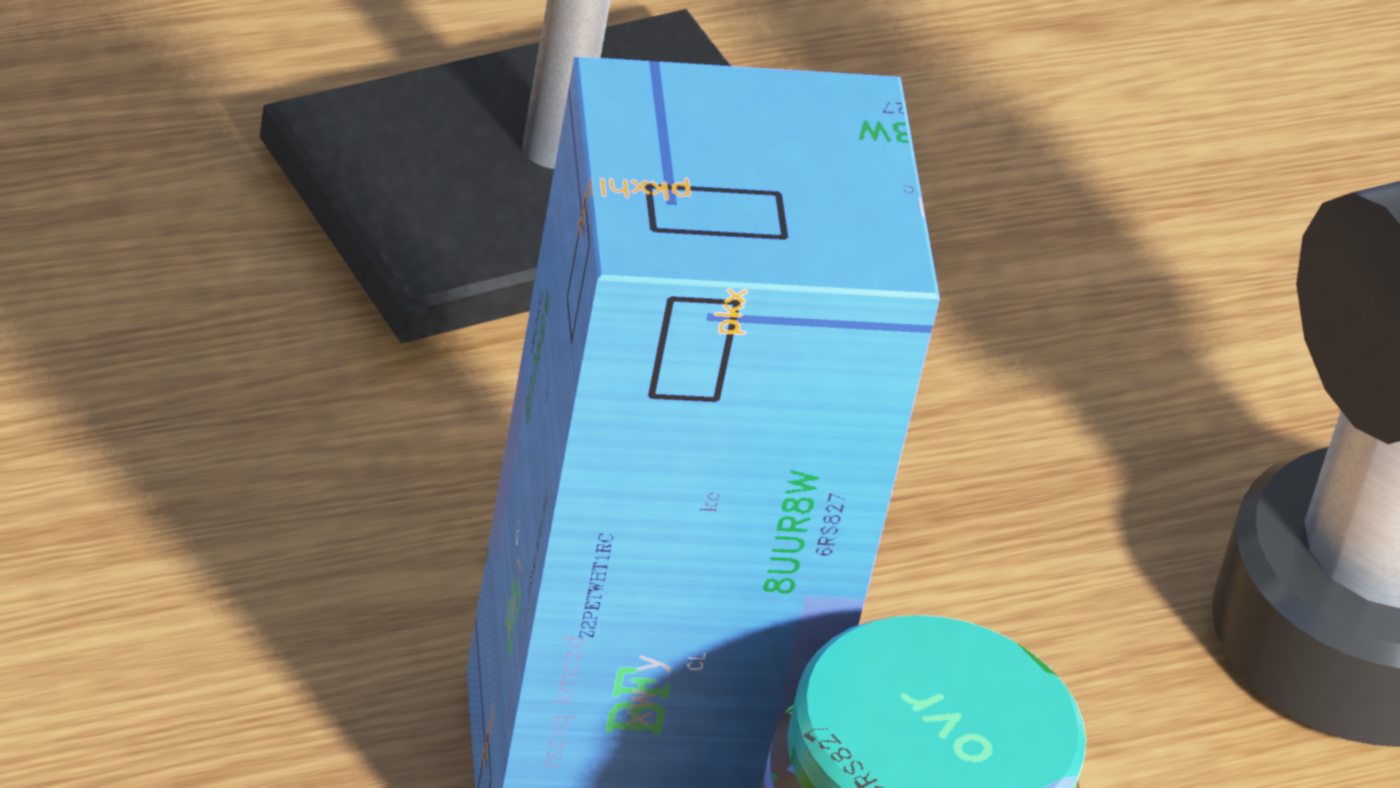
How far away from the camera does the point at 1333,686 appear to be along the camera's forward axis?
4.061ft

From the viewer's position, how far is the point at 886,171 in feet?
3.554

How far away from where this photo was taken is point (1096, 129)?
4.627 feet

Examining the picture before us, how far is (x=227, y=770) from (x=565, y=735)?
0.095 m

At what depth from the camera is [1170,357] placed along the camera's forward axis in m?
1.346

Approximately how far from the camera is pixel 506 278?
4.288ft

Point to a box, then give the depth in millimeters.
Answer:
[698,420], 1075 millimeters

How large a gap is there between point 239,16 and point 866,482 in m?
0.358

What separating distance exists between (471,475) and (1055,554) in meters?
0.147

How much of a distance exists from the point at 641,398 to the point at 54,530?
0.732 ft

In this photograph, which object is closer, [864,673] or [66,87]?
[864,673]

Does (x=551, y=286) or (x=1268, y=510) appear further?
(x=1268, y=510)

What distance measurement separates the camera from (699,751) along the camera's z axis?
3.759 feet

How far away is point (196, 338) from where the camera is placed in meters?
1.295

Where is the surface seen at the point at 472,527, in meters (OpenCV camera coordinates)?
(-0.056, 0.033, 1.260)

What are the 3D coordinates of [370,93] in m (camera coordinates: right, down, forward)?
(-0.086, -0.079, 1.351)

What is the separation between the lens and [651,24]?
1390 mm

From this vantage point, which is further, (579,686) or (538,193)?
(538,193)
